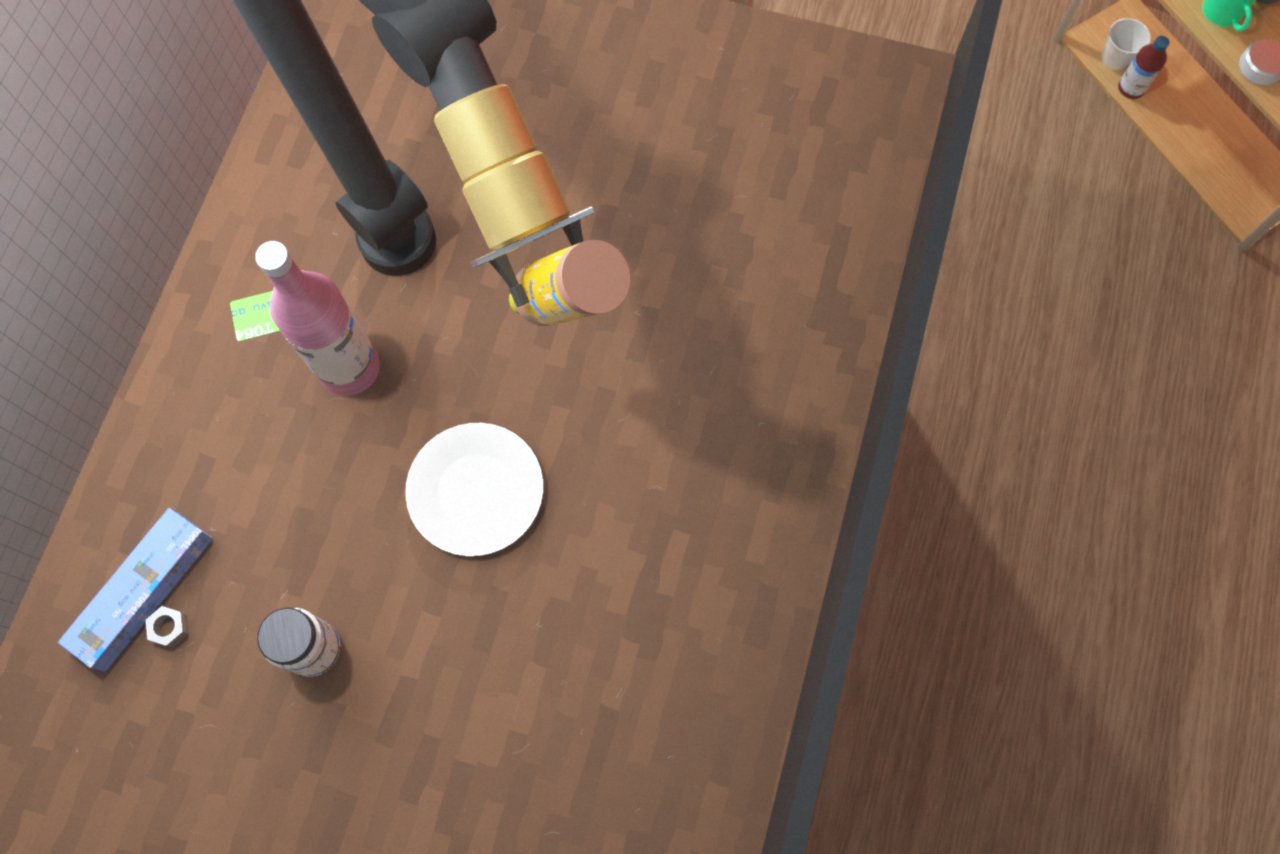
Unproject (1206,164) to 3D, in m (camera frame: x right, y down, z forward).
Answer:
(1.231, -0.570, 2.518)

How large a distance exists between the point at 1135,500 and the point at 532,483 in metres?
1.461

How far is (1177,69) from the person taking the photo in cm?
259.3

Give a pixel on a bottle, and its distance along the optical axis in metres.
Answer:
[573,284], 0.958 metres

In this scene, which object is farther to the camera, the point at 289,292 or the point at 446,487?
the point at 446,487

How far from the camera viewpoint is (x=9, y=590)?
1.707 meters

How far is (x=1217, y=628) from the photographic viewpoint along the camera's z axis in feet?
7.280

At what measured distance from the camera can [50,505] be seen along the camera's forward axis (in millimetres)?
1751

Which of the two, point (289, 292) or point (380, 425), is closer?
point (289, 292)

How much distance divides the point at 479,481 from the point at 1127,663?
1.447 m

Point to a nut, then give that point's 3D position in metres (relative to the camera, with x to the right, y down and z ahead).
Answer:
(157,622), at (-0.543, 0.220, 1.305)

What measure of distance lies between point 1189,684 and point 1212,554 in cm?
26.2

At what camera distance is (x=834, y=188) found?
1480 millimetres

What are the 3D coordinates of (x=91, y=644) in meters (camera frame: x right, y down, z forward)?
(-0.602, 0.239, 1.272)

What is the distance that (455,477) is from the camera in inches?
53.63

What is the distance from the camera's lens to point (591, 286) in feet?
3.166

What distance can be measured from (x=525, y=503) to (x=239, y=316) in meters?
0.436

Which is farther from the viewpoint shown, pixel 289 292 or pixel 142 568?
pixel 142 568

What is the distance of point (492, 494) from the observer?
1355 mm
